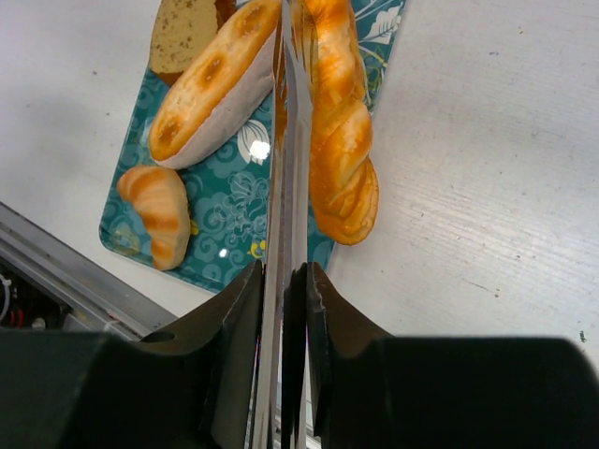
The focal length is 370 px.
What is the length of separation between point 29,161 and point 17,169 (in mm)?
25

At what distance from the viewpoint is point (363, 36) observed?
342 mm

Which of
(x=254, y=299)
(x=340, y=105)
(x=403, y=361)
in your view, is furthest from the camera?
(x=340, y=105)

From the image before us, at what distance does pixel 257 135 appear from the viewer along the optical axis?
1.205ft

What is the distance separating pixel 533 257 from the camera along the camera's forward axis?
0.923 feet

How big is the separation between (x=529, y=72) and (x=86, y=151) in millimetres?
479

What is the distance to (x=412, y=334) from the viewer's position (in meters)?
0.30

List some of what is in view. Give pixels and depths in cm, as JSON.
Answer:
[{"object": "braided loaf", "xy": [342, 122], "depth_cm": 20.9}]

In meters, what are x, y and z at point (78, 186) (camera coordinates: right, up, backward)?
(-0.274, 0.054, -0.450)

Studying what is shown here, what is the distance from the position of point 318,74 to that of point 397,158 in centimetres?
14.4

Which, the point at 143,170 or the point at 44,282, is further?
the point at 44,282

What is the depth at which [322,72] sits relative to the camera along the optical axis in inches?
8.10

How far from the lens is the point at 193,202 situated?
1.266 feet

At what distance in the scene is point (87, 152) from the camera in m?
0.45

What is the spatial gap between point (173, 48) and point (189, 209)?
0.562 ft

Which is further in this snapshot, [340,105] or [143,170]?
[143,170]

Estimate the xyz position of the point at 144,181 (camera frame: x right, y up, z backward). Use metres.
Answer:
(-0.146, 0.045, -0.343)

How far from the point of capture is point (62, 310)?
0.44m
